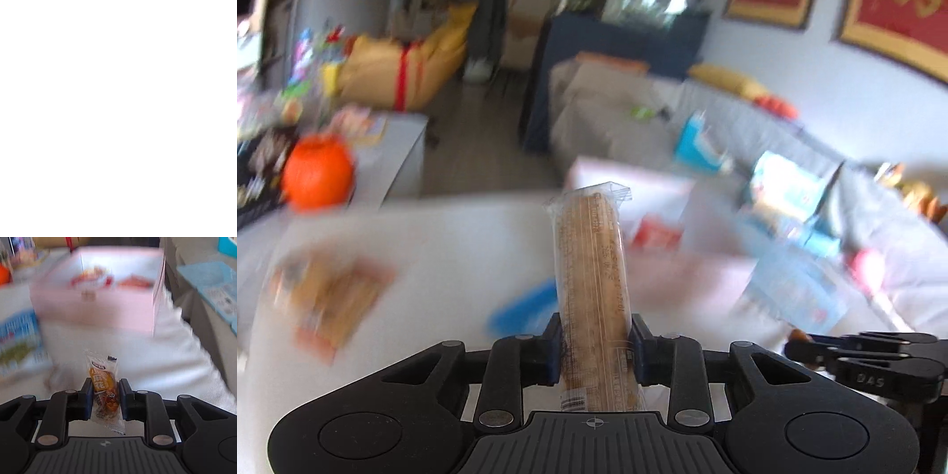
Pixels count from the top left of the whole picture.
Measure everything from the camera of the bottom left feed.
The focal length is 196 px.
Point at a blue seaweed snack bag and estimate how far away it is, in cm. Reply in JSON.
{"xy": [16, 348], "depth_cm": 24.9}
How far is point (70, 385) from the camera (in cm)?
21.8
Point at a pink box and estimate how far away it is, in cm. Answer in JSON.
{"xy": [100, 301], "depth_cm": 26.2}
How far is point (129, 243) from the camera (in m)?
2.519
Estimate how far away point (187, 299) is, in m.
0.603
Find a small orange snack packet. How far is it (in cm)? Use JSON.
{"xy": [104, 382], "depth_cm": 12.9}
